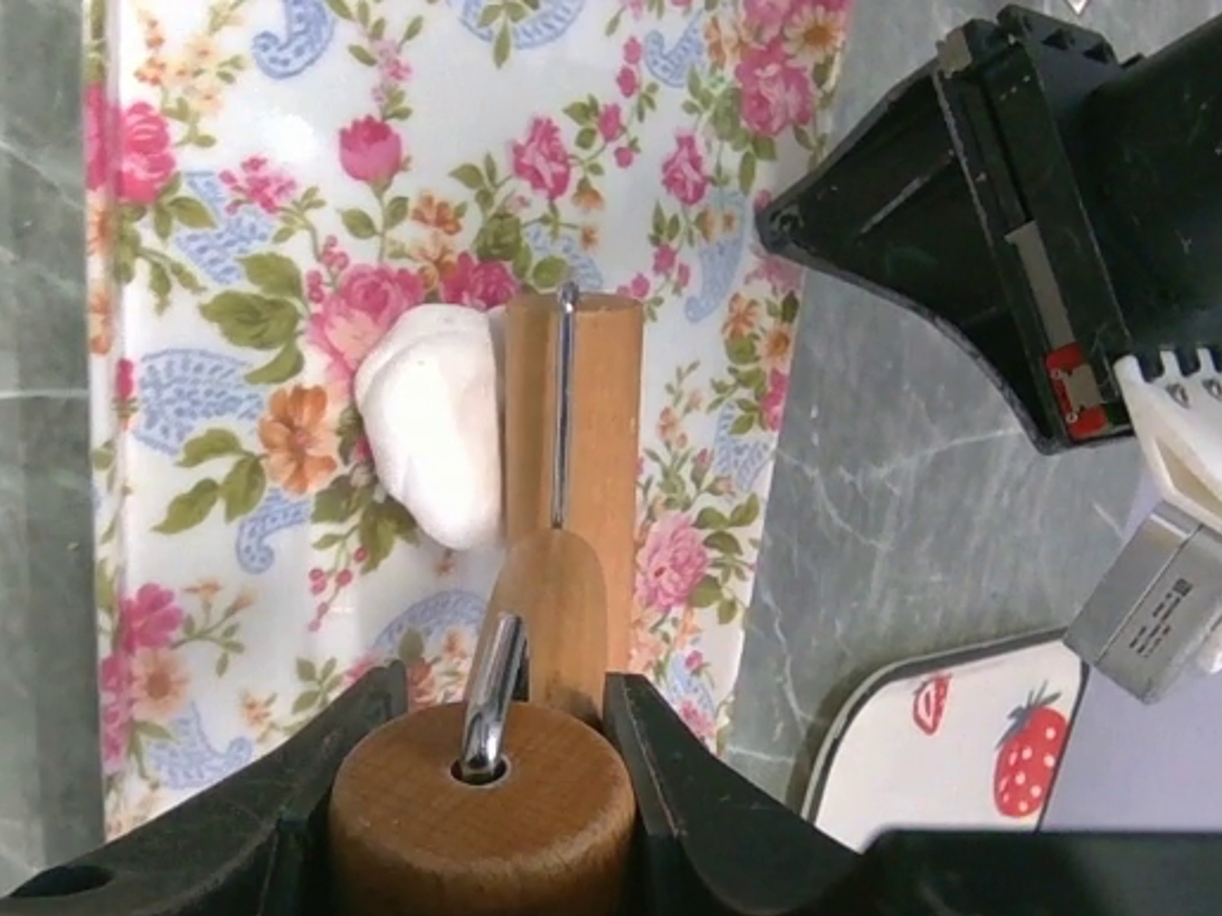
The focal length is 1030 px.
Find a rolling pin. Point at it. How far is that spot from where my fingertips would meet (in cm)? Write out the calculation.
Where the fingertips would meet: pixel (505, 694), depth ≈ 14.9 cm
Rolling pin: pixel (480, 793), depth ≈ 10.1 cm
Forward = object depth − fingertip depth = 10.1 − 14.9 = -4.8 cm
Right of the fingertips ≈ -0.1 cm
Down from the fingertips ≈ 0.4 cm
Straight-line distance = √(forward² + right² + down²) = √((-4.8)² + (-0.1)² + 0.4²) = 4.8 cm
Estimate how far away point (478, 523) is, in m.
0.25
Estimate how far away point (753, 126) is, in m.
0.31
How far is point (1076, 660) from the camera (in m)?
0.58
